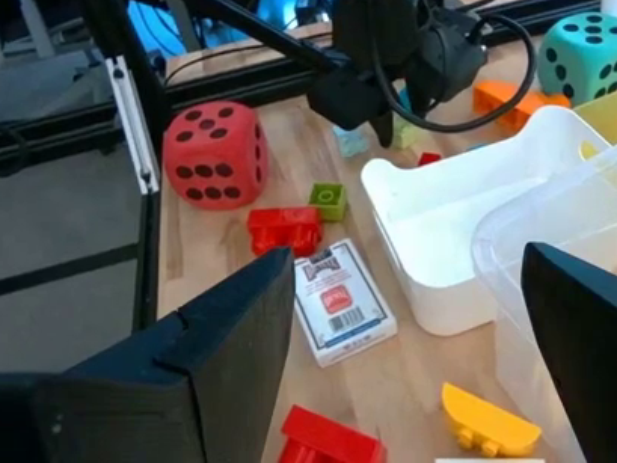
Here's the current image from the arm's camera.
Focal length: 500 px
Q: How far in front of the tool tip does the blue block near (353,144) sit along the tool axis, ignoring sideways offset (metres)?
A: 0.421 metres
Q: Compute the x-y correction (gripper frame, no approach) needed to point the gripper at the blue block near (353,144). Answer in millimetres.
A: 33 millimetres left and 86 millimetres down
